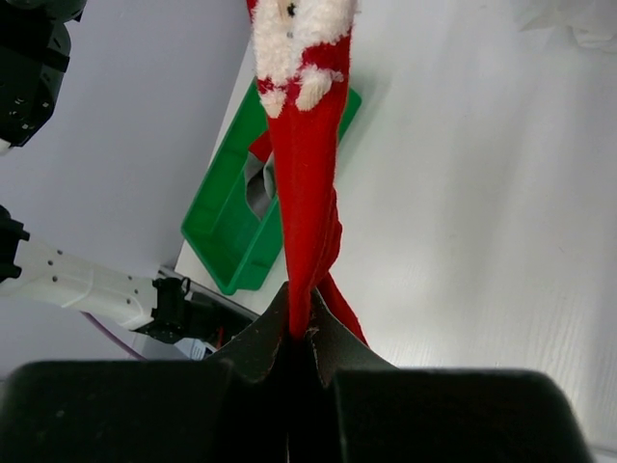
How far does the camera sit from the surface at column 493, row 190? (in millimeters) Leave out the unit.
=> 387
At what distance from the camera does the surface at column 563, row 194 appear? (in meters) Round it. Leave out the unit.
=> 0.34
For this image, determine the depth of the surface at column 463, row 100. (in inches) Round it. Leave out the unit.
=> 17
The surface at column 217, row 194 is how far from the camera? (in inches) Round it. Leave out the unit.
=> 29
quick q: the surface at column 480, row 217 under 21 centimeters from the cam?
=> no
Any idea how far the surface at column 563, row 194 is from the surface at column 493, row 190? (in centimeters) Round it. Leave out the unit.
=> 6
